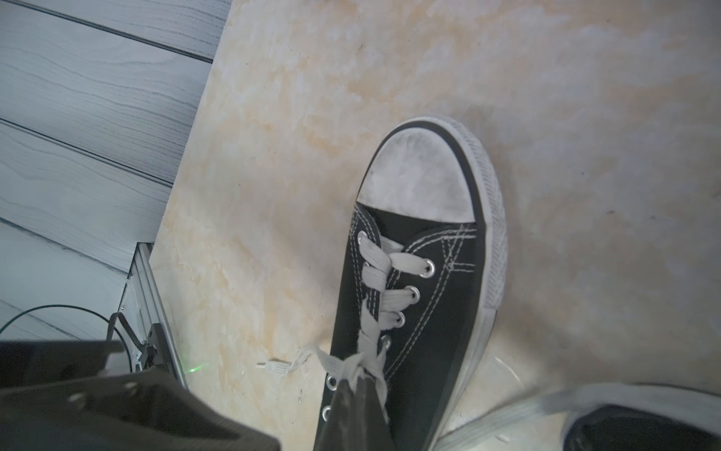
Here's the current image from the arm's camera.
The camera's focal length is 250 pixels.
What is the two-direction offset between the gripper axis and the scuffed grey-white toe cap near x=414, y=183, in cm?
right by 2.8 and up by 5.4
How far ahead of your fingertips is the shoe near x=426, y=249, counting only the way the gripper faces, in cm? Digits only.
4.3
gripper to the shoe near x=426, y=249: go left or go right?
right
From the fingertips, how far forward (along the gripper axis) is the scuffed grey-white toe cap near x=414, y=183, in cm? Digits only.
6.1
